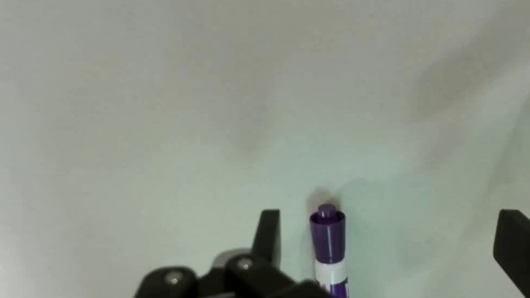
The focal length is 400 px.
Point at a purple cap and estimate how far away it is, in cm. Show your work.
Location: (329, 241)
Opposite edges: (327, 204), (327, 263)
Apparent size = 263 - 204 = 59 px
Actual size ≈ 3.0 cm
Depth = focal length * actual size / apparent size = 400 * 3.0 / 59 = 20.3 cm
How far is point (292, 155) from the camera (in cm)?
20.2
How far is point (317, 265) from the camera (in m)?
0.209
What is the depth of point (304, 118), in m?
0.196
